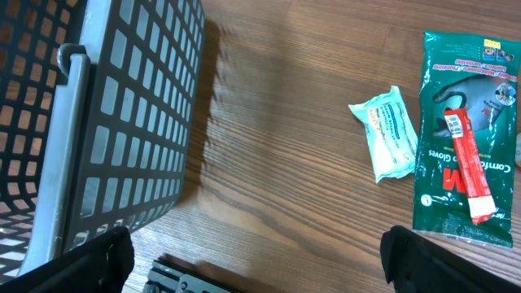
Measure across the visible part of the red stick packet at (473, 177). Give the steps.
Physical size ≈ 15.2 cm
Endpoints: (455, 110), (485, 220)
Apparent size = √((485 - 455)² + (220 - 110)²) = 114 px
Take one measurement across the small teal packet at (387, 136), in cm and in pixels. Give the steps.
Physical size ≈ 11.4 cm
Endpoints: (374, 98), (402, 176)
Apparent size = √((402 - 374)² + (176 - 98)²) = 83 px
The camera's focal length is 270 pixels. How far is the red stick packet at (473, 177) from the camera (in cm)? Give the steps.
Distance from the camera = focal length · physical size / apparent size = 270 · 15.2 / 114 = 36.0 cm
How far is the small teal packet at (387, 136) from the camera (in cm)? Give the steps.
Distance from the camera = focal length · physical size / apparent size = 270 · 11.4 / 83 = 37.1 cm
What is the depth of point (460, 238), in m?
0.34
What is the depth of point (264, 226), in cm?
39.5
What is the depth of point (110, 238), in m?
0.08
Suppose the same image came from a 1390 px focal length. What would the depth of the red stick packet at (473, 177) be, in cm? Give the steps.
Distance from the camera = focal length · physical size / apparent size = 1390 · 15.2 / 114 = 185.3 cm
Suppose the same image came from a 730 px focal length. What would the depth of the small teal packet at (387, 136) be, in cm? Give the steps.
Distance from the camera = focal length · physical size / apparent size = 730 · 11.4 / 83 = 100.3 cm
